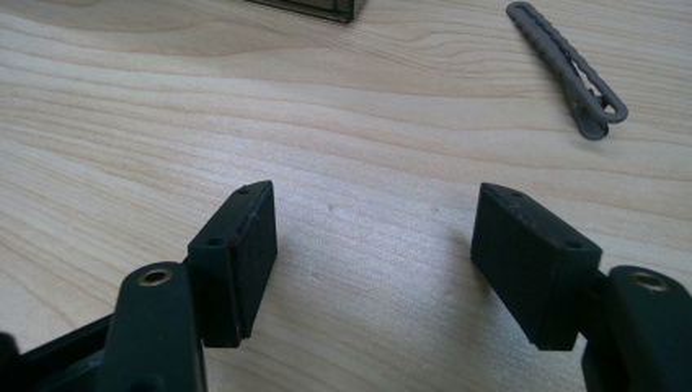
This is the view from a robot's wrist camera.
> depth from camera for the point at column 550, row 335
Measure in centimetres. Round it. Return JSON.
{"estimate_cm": 7}
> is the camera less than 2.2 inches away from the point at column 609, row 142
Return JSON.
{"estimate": false}
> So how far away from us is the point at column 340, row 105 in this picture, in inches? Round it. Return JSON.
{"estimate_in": 5}
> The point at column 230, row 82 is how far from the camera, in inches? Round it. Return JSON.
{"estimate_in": 6}
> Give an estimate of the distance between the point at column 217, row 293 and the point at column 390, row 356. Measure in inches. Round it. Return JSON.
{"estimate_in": 2}
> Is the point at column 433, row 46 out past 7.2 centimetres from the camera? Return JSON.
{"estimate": true}
